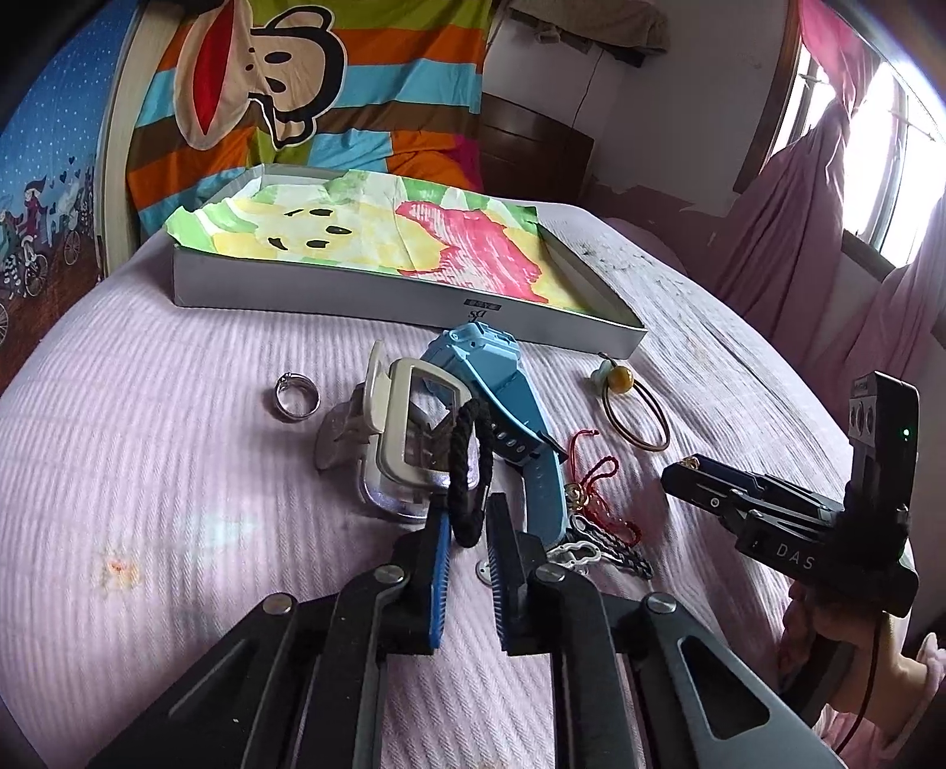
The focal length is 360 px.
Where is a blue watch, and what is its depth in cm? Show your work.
Location: (478, 354)
Opposite edges: (456, 328), (566, 509)
Size in pixels = √((566 - 456)² + (509 - 328)²) = 212 px
Actual size ≈ 9.2 cm
Depth = focal length × actual size / size in pixels = 360 × 9.2 / 212 = 15.6 cm
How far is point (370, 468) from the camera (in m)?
0.121
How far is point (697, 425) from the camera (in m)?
0.242
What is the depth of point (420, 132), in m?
1.026
